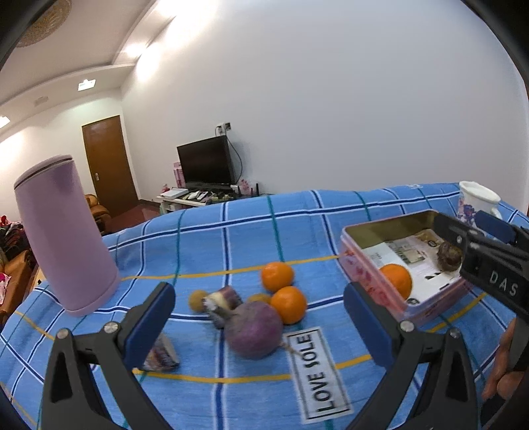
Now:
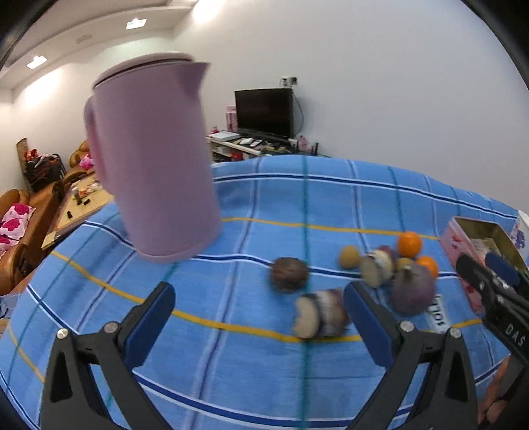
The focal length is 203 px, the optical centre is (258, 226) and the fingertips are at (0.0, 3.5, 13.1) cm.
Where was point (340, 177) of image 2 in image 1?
[209, 223]
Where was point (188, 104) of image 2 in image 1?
[64, 199]
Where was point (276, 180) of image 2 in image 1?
[156, 238]
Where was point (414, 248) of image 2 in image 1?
[277, 280]
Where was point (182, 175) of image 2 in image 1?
[72, 250]
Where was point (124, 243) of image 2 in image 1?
[58, 303]
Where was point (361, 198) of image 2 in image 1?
[231, 238]
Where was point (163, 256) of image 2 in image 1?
[76, 311]
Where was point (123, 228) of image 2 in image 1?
[54, 291]
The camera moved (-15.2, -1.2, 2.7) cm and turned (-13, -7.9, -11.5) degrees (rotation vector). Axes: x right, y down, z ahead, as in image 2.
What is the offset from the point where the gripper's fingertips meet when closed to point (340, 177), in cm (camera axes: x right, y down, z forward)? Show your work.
Same point in image 1: (209, 223)
Lens distortion: too large to triangulate
Estimated depth ≈ 29.0 cm
Right of the camera ≈ 12.7 cm
Down from the camera ≈ -7.5 cm
From the fingertips = (right, down, depth) - fingertips = (12.7, -7.5, 29.0) - (0.0, 3.5, 13.1) = (12.7, -11.0, 15.9) cm
Would the fingertips close on that exact spot? no
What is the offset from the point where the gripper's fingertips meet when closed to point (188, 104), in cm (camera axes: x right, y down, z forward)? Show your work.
Same point in image 1: (64, 199)
Lens distortion: too large to triangulate
Estimated depth ≈ 16.2 cm
Right of the camera ≈ -6.8 cm
Down from the camera ≈ -11.8 cm
From the fingertips = (right, down, depth) - fingertips = (-6.8, -11.8, 16.2) - (0.0, 3.5, 13.1) = (-6.8, -15.3, 3.1) cm
Would the fingertips close on that exact spot? no
